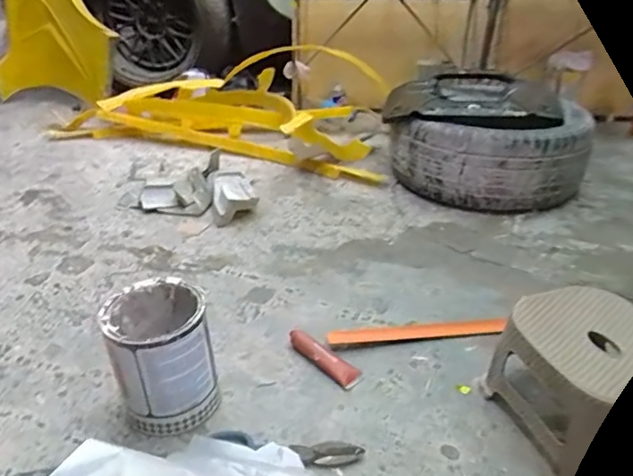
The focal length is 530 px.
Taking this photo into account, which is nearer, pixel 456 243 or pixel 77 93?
pixel 456 243

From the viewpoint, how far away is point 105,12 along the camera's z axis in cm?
238.9

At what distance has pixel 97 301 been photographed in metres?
1.186

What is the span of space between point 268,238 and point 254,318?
1.130 feet

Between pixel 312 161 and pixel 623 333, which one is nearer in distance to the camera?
pixel 623 333

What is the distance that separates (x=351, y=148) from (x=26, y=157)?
4.344ft

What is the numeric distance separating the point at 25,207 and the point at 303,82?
1284 millimetres

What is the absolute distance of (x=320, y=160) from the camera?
73.53 inches

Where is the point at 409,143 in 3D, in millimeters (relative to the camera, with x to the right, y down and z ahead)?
(289, -295, 1669)

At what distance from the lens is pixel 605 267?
1.318 m

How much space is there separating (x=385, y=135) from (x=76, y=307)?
1457 mm

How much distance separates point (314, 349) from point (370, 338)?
13.3 centimetres

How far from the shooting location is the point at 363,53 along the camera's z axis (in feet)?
8.612

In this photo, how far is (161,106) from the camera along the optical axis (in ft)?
7.171

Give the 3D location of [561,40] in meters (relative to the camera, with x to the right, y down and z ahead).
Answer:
(1.177, -0.949, 2.570)

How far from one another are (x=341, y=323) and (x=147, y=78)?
188.0 cm

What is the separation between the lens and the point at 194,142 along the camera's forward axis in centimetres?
205.9

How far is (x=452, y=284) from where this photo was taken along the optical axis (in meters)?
1.288

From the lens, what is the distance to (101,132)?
2133mm

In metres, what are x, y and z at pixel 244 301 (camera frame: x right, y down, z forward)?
(-0.161, 0.141, 1.196)

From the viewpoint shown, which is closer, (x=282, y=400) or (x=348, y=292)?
(x=282, y=400)

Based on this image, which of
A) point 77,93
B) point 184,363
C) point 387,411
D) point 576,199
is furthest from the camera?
point 77,93

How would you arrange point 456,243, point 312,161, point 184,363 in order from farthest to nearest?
point 312,161
point 456,243
point 184,363
